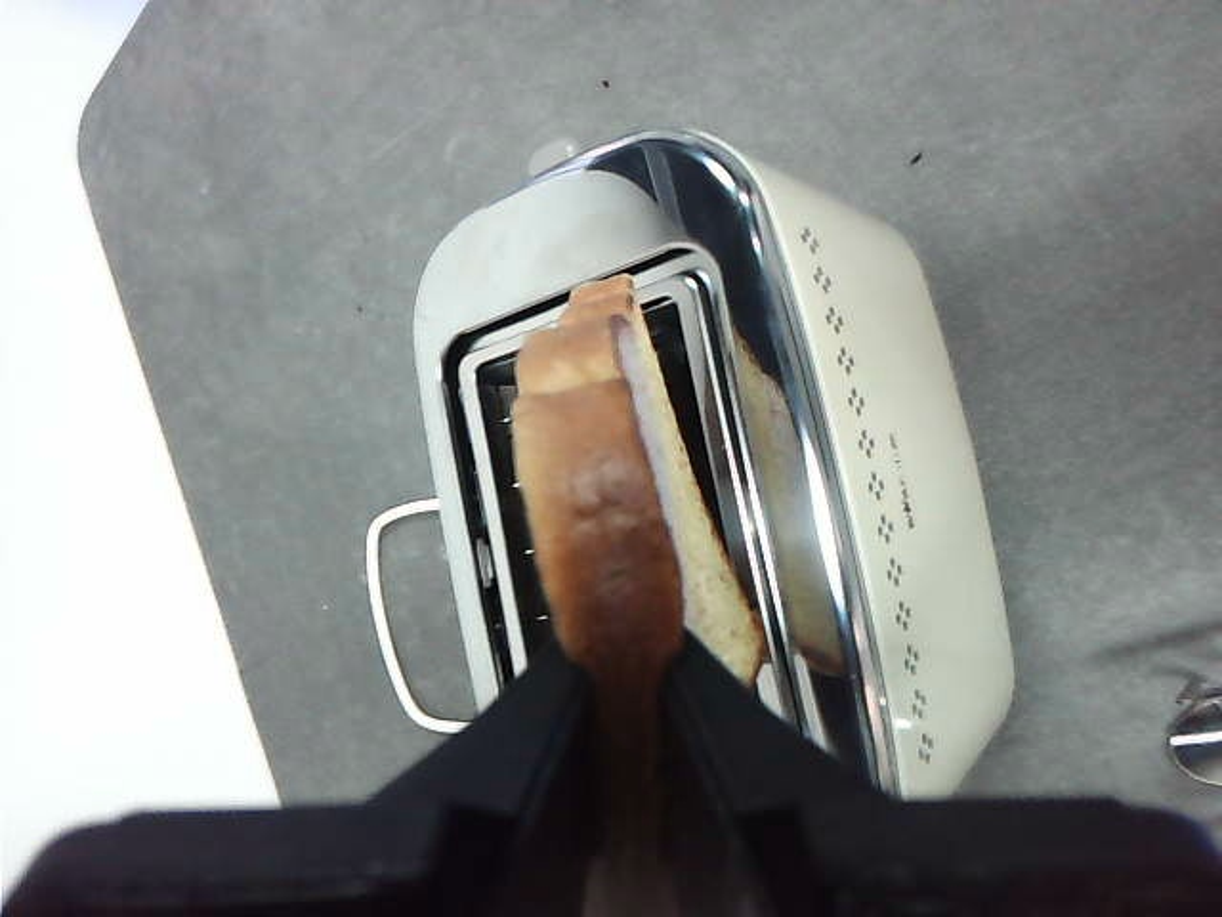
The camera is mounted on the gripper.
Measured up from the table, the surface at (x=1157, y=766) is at 0.0 centimeters.
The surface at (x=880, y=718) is 17.7 centimeters above the table.
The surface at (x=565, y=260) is 18.0 centimeters above the table.
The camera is 40.9 centimeters above the table.
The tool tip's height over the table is 30.2 centimeters.
